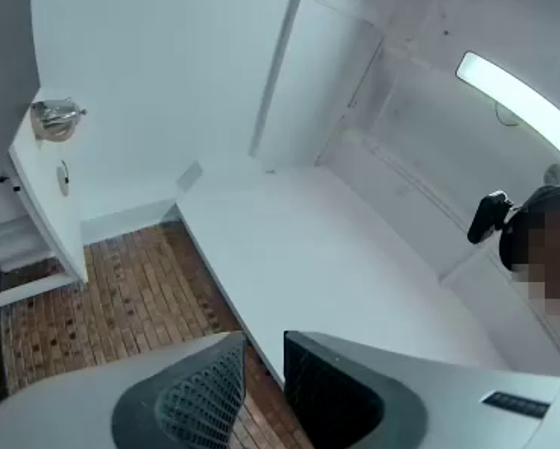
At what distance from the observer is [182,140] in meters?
1.377

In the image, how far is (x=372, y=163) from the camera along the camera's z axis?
2108 millimetres

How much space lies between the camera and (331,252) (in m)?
1.655

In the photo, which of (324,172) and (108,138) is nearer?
(108,138)

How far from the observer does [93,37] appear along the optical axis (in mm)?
651

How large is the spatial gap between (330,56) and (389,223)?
1563 millimetres

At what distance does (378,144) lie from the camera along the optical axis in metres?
2.133

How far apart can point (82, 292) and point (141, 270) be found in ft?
1.238

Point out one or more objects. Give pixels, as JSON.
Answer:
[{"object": "kettle", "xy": [56, 117]}]

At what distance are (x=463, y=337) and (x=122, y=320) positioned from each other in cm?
240.1

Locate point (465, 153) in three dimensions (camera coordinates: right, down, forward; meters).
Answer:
(1.536, -0.573, 1.578)

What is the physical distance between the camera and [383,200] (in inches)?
83.50

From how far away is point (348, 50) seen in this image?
154.7cm

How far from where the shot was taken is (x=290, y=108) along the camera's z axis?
5.496ft

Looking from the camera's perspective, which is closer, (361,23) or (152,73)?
(152,73)

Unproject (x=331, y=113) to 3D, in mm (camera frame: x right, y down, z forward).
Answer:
(493, -1045, 2005)

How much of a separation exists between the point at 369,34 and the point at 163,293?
247.4 cm
